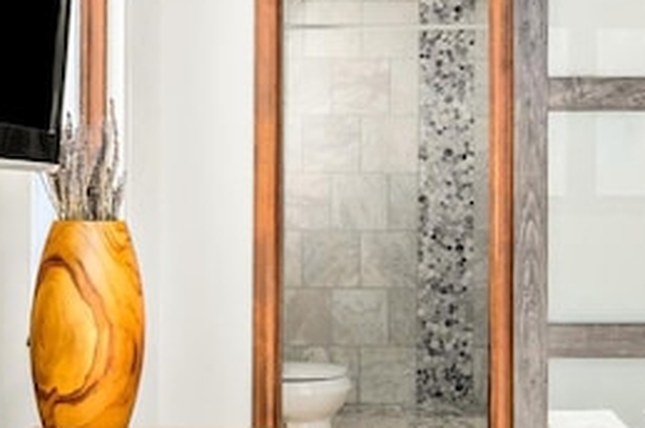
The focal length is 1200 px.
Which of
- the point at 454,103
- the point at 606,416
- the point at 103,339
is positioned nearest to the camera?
the point at 103,339

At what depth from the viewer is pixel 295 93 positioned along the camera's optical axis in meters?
6.24

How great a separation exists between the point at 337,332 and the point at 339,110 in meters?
1.14

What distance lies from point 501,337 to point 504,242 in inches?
11.1

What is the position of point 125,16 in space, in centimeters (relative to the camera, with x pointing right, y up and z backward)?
(-53, 54, -343)

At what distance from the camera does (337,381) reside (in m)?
4.93

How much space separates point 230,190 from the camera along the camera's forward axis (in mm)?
3657

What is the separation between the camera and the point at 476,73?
6.06 metres

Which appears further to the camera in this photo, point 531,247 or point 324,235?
point 324,235

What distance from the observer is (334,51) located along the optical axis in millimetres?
6236

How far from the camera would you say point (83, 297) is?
6.42ft

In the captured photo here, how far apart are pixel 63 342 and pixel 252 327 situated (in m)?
1.72

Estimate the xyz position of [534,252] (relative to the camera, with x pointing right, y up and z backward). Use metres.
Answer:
(0.62, -0.11, -3.46)

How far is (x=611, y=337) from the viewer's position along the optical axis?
3.42m

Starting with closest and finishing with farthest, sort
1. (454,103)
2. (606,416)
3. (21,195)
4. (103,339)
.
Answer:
(103,339), (21,195), (606,416), (454,103)

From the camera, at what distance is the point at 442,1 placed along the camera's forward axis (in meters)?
6.11

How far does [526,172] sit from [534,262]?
26 centimetres

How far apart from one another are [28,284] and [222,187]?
3.89ft

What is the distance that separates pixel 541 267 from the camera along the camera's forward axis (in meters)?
3.45

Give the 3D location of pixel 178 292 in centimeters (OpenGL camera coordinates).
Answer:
(-42, -24, -367)

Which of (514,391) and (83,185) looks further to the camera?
(514,391)

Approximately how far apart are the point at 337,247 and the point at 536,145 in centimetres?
287

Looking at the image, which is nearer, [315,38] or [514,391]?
[514,391]
